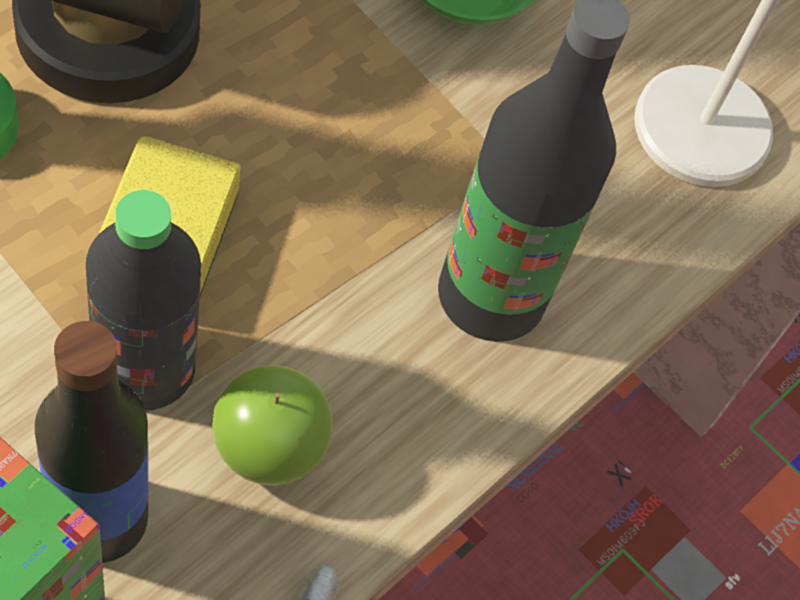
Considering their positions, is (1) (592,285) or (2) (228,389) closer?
(2) (228,389)

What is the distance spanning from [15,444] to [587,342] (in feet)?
1.252

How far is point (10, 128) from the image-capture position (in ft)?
3.494

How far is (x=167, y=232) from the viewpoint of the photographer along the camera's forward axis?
0.866 m

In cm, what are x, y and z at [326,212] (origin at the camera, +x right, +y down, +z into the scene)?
(-5.1, -6.0, 109.7)

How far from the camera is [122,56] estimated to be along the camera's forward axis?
1093 millimetres

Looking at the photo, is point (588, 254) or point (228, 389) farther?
point (588, 254)

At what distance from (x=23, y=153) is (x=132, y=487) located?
1.018ft

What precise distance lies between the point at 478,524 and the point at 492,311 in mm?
781

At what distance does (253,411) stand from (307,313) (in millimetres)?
128

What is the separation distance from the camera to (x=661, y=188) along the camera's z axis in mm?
1146

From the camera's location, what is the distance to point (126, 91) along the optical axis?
1.102m

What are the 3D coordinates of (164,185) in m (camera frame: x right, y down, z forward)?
(-0.155, -0.075, 1.047)

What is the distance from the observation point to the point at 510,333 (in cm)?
106.0

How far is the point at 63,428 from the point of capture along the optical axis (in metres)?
0.818

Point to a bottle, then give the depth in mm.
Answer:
(147, 297), 889 mm

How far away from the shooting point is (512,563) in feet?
5.766

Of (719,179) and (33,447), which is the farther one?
(719,179)
